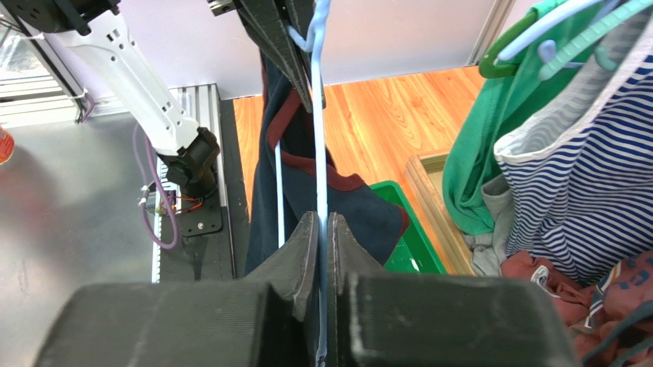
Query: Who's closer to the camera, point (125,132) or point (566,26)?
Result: point (566,26)
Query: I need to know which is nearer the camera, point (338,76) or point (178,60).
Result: point (178,60)
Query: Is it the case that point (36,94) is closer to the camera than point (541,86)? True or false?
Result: false
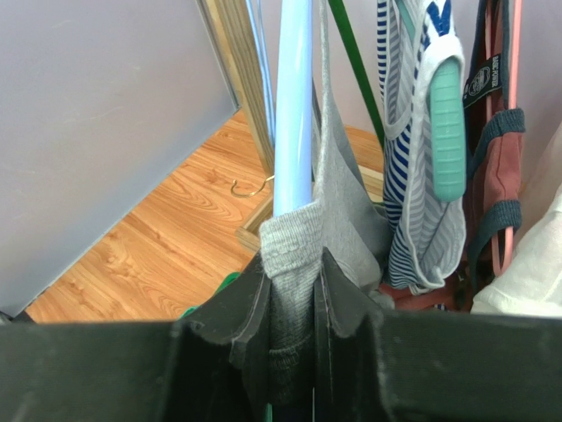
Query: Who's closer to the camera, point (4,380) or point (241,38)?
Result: point (4,380)
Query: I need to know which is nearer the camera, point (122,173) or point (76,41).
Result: point (76,41)
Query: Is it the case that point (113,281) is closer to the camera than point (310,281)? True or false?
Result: false
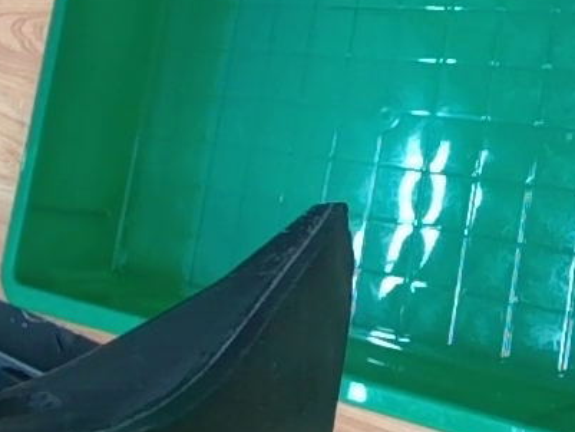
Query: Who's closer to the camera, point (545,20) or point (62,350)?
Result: point (545,20)
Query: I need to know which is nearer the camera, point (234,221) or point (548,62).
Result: point (548,62)
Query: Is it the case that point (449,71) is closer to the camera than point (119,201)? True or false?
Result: true
